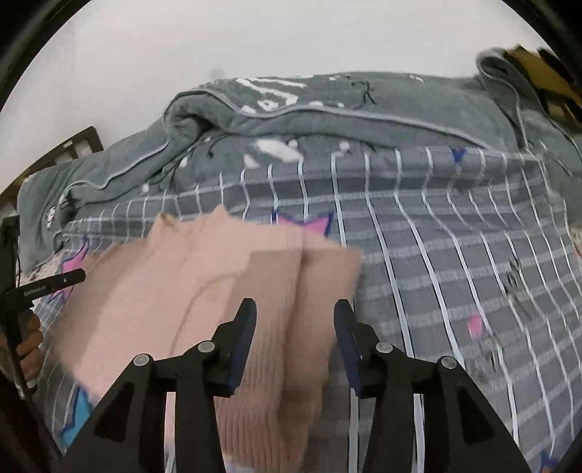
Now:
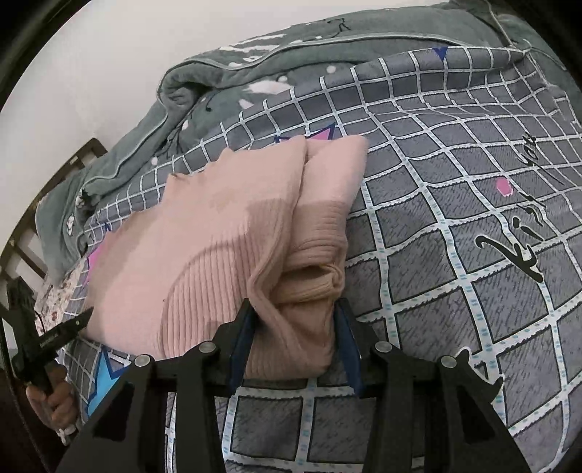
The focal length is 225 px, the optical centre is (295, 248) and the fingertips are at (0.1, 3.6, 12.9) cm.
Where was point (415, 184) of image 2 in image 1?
[397, 315]
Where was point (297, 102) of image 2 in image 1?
[302, 179]
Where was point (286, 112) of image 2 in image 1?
[289, 184]
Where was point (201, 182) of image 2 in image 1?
[190, 237]
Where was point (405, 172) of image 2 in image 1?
[391, 299]
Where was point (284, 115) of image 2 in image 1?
[286, 186]
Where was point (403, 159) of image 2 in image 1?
[392, 280]
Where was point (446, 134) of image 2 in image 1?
[438, 254]
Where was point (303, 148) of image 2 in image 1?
[300, 249]
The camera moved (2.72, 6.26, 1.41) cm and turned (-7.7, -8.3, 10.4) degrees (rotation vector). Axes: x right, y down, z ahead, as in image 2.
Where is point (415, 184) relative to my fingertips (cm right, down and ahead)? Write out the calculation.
In image 1: (397, 315)
Lens distortion: too large to triangulate
Depth ≈ 14.1 cm
Right of the camera ≈ 8.6 cm
Down from the camera ≈ -4.6 cm
Offset = (right, down, depth) - fingertips = (8.6, -4.6, 14.1) - (0.1, 3.6, 12.9) = (8.5, -8.2, 1.2) cm
Would the fingertips close on that exact spot? no
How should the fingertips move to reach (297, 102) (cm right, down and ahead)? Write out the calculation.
In image 1: (302, 179)
Lens distortion: too large to triangulate
Depth ≈ 25.4 cm
Right of the camera ≈ 0.2 cm
Down from the camera ≈ -19.4 cm
Offset = (right, down, depth) - fingertips = (0.2, -19.4, 25.4) - (0.1, 3.6, 12.9) = (0.1, -23.0, 12.5) cm
Would the fingertips close on that exact spot? no
